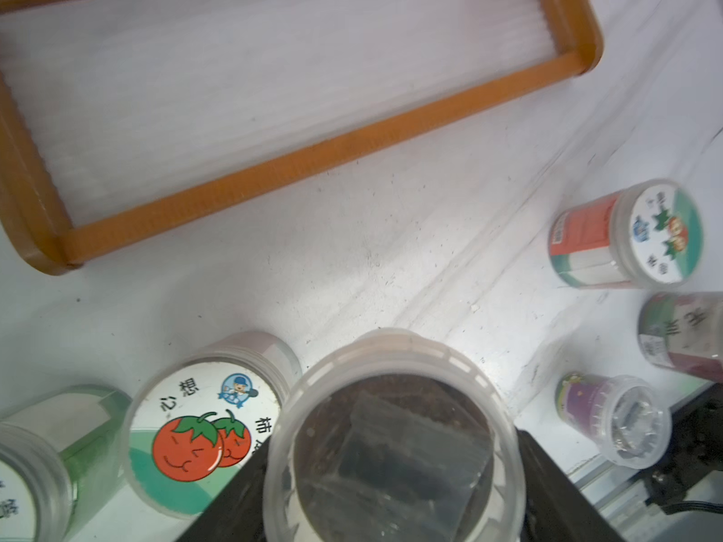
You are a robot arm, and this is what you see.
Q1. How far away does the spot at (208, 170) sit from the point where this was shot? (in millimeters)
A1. ~249 mm

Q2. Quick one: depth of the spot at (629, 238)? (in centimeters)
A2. ~20.3 cm

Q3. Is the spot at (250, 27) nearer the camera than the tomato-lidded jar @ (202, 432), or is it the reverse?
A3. The tomato-lidded jar @ (202, 432)

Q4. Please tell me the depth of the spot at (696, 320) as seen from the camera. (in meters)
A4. ~0.251 m

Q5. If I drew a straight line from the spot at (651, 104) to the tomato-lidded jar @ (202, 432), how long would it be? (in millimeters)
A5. ~496 mm

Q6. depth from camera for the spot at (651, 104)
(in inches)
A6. ~12.1 in

